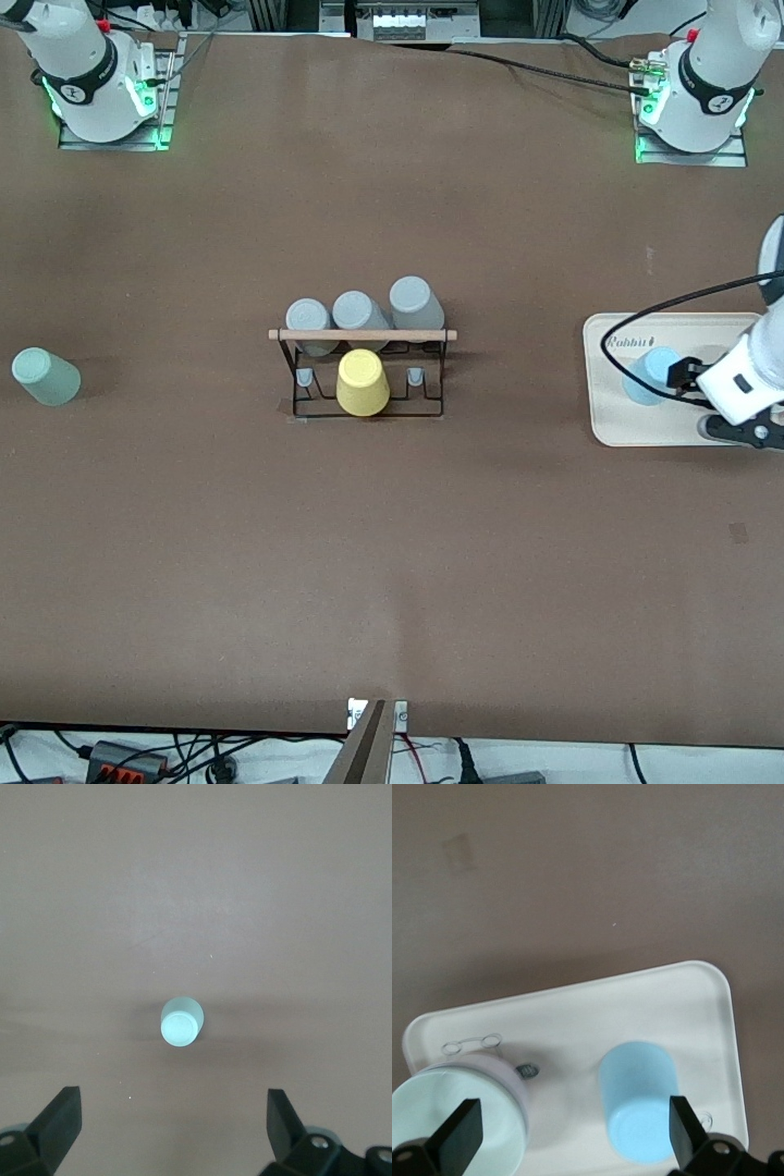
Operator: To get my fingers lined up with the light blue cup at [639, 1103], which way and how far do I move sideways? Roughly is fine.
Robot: For the light blue cup at [639, 1103]: 40 millimeters to the right.
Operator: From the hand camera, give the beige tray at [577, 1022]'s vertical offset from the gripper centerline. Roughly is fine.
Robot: A correction of 15 millimeters up.
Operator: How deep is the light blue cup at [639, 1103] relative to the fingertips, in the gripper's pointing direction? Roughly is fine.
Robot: 51 millimeters or so.
